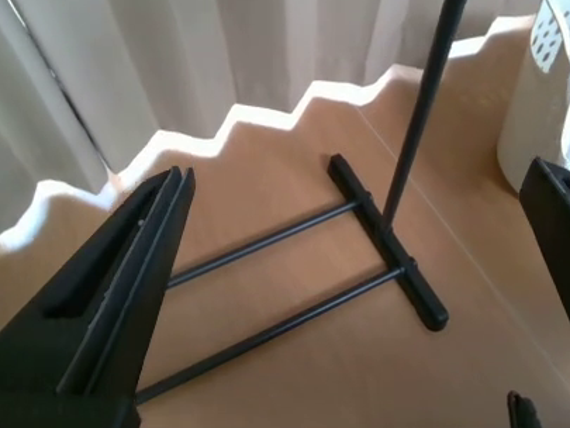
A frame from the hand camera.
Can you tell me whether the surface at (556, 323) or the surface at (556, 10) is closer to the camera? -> The surface at (556, 10).
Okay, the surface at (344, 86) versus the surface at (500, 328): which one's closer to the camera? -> The surface at (500, 328) is nearer.
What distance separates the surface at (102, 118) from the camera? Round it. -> I'd estimate 85 centimeters.
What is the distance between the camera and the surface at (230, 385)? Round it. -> Maybe 78 centimeters.
